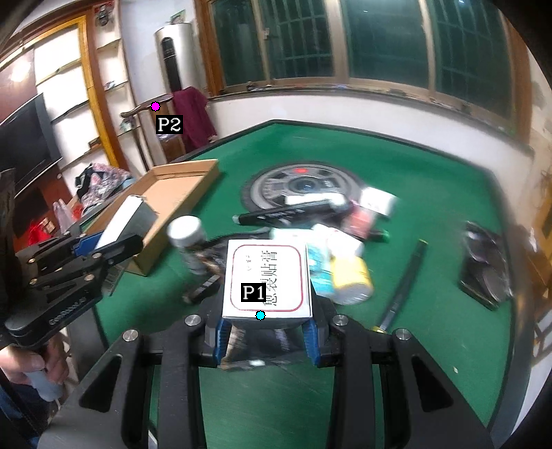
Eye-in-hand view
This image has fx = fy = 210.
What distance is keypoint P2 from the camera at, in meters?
0.955 m

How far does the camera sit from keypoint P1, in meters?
0.077 m

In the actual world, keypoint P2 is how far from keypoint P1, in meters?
1.298 m

